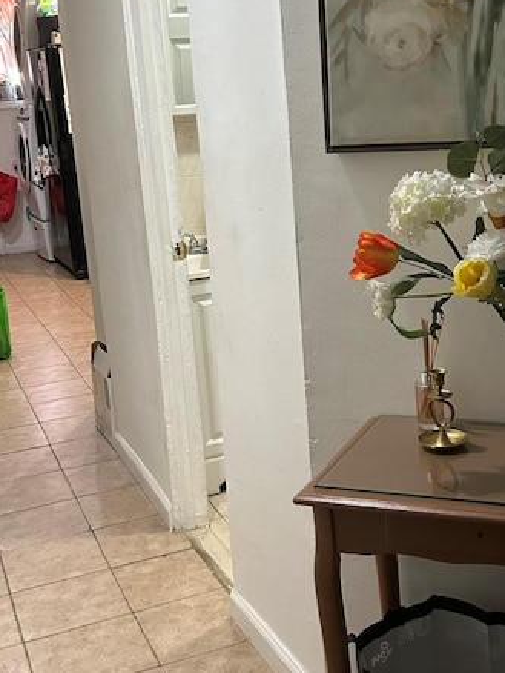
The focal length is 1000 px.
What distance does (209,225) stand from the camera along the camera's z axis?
8.36ft

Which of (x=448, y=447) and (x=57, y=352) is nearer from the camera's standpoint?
(x=448, y=447)

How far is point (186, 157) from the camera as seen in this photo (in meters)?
3.41

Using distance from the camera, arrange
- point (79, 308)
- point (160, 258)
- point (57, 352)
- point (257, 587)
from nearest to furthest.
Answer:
point (257, 587), point (160, 258), point (57, 352), point (79, 308)

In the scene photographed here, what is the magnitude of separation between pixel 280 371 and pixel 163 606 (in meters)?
1.00

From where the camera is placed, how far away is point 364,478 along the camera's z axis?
177cm

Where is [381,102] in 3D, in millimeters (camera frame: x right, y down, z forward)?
(244, -443, 1870)

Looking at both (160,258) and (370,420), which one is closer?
(370,420)

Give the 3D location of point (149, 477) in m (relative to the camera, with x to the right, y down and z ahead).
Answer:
(-0.36, 0.49, 3.60)

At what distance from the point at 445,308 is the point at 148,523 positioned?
1.78 m

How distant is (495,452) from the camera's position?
5.98 feet

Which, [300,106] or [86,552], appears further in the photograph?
[86,552]

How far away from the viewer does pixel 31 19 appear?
7.45 meters

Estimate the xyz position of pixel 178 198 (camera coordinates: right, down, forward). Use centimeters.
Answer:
(-22, -42, 307)

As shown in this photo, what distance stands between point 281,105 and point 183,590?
5.12 ft

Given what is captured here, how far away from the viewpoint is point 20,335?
241 inches

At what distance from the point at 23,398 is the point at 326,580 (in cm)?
334

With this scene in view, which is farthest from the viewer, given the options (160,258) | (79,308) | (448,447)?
(79,308)

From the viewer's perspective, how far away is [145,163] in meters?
3.04

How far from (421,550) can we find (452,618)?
0.32m

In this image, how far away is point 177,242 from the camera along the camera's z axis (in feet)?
10.2

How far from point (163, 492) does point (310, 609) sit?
47.1 inches

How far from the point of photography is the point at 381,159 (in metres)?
1.93
